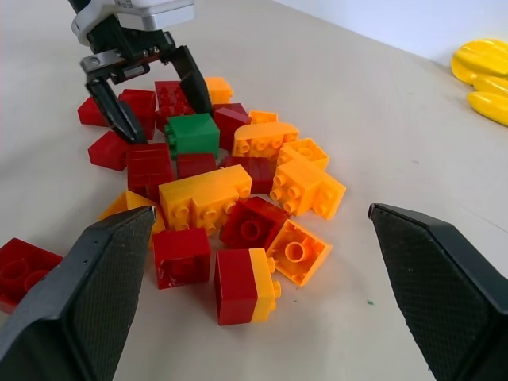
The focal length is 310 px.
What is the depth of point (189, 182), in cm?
20.9
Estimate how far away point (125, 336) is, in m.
0.076
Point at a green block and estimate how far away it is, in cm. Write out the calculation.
Location: (191, 134)
Endpoints: (166, 136), (219, 135)
Apparent size = sqrt((219 - 166)^2 + (136 - 135)^2) = 53 px
Physical size ≈ 4.3 cm
Depth = focal length * physical size / apparent size = 310 * 4.3 / 53 = 25.2 cm
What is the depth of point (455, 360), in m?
0.064
